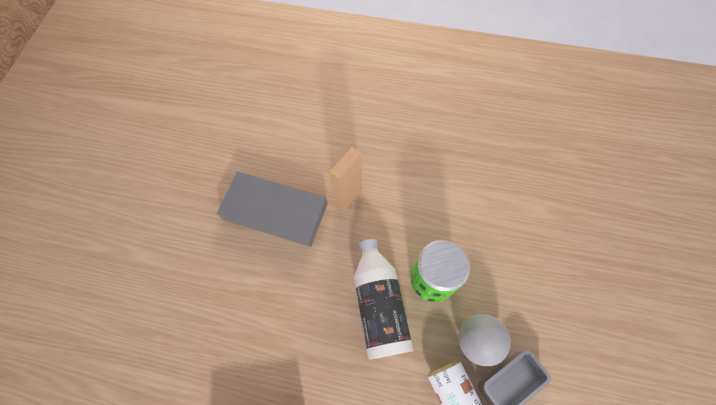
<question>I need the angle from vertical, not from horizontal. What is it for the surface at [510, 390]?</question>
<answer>approximately 90 deg</answer>
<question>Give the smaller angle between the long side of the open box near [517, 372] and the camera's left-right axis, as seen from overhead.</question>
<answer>approximately 34 deg</answer>
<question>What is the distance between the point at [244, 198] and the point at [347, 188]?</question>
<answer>approximately 186 millimeters</answer>
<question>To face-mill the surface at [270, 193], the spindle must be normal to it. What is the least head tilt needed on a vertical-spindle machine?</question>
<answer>approximately 0 deg</answer>
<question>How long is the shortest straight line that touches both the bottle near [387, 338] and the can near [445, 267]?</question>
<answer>approximately 24 millimeters</answer>
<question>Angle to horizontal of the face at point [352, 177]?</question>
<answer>approximately 90 deg</answer>
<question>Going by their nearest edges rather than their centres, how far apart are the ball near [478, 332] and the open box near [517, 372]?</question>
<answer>approximately 8 millimeters</answer>
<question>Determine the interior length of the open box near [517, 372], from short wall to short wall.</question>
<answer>approximately 82 millimeters</answer>
